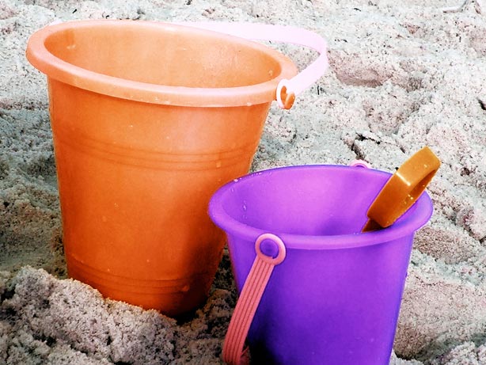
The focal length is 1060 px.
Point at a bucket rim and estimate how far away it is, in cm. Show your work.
Pixel: (145, 88)
Endpoints: (26, 55), (290, 78)
Span in the image = sqrt((290 - 26)^2 + (78 - 55)^2) = 265 px
Real span: about 19.8 cm
Depth = focal length * real span / span in the image = 1060 * 19.8 / 265 = 79.2 cm
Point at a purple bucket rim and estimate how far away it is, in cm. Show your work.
Pixel: (316, 241)
Endpoints: (208, 212), (427, 222)
Span in the image = sqrt((427 - 208)^2 + (222 - 212)^2) = 219 px
Real span: about 15.7 cm
Depth = focal length * real span / span in the image = 1060 * 15.7 / 219 = 76.0 cm
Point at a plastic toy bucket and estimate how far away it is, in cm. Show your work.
Pixel: (150, 146)
Endpoints: (134, 303), (165, 23)
Span in the image = sqrt((165 - 134)^2 + (303 - 23)^2) = 282 px
Real span: about 22.5 cm
Depth = focal length * real span / span in the image = 1060 * 22.5 / 282 = 84.6 cm
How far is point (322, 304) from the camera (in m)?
0.772
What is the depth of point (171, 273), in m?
0.869
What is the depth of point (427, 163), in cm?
77.3
